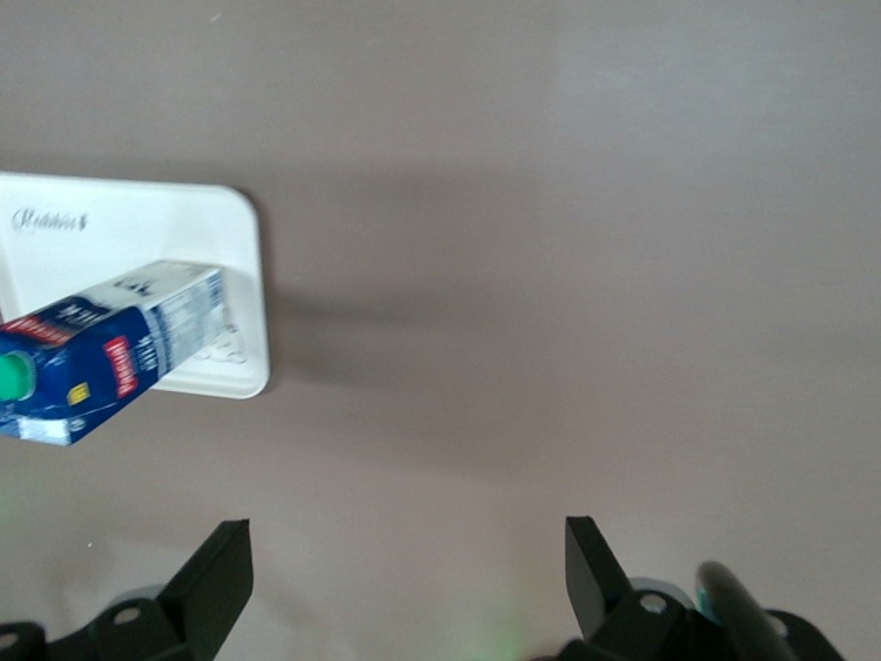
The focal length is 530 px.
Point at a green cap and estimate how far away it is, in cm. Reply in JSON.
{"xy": [17, 375], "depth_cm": 35.4}
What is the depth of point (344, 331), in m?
0.53
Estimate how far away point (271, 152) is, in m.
0.48
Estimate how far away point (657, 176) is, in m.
0.43
